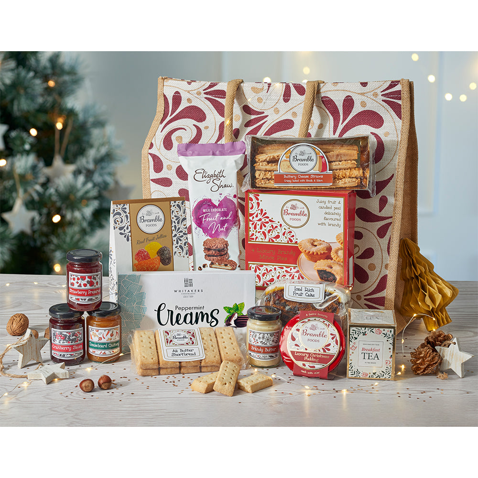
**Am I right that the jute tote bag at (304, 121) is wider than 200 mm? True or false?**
true

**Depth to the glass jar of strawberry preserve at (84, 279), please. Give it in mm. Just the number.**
1010

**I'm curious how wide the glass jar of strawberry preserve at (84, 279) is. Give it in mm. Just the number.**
47

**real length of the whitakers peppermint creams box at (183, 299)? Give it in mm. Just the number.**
191

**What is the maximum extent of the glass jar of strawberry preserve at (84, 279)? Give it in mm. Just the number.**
81

